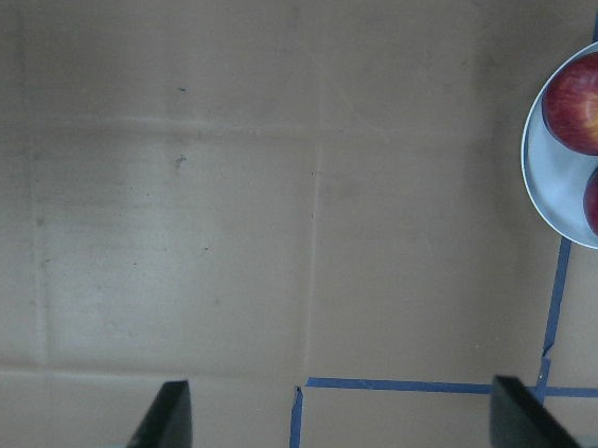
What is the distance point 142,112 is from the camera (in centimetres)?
41.9

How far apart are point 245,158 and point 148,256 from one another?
0.126 metres

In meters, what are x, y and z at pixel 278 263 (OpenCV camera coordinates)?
(-0.019, 0.036, 0.449)

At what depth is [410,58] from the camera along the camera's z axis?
16.26 inches

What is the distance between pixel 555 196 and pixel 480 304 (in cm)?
11.8

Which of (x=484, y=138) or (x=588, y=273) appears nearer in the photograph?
(x=484, y=138)

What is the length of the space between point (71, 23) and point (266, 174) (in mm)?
203

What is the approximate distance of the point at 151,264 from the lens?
0.447m

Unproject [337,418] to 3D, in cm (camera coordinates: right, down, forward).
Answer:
(3.8, 19.1, 48.4)

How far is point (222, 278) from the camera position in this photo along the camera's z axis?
0.451 metres

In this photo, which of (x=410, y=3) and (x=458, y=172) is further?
(x=458, y=172)

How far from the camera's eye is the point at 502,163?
433 mm

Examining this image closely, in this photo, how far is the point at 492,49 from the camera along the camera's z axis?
0.412 m

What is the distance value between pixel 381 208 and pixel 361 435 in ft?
0.751

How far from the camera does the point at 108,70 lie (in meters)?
0.411

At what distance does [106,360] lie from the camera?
465 millimetres

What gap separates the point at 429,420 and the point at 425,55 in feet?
1.131

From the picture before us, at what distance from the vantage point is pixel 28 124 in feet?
1.375

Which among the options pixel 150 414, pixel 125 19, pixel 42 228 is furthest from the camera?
pixel 42 228

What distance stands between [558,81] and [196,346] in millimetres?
383

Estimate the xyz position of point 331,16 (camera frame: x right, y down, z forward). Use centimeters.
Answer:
(2.7, -17.2, 40.5)

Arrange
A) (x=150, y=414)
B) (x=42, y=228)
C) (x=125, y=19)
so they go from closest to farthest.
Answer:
(x=150, y=414) → (x=125, y=19) → (x=42, y=228)
